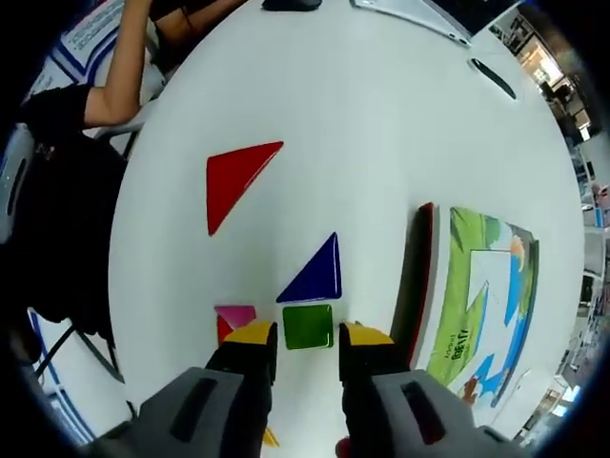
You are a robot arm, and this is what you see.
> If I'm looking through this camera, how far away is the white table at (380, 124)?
approx. 139 mm
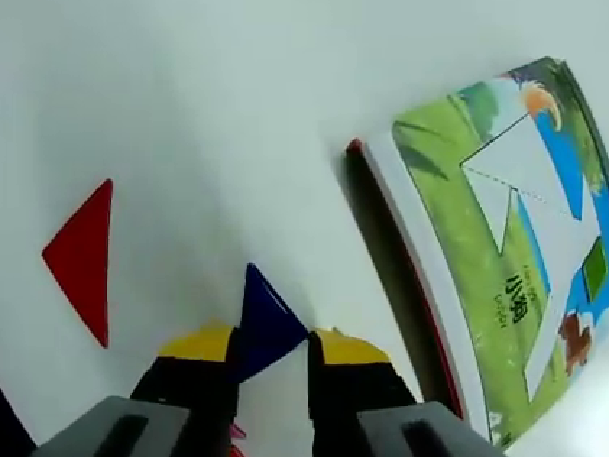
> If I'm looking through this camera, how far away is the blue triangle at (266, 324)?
approx. 129 mm
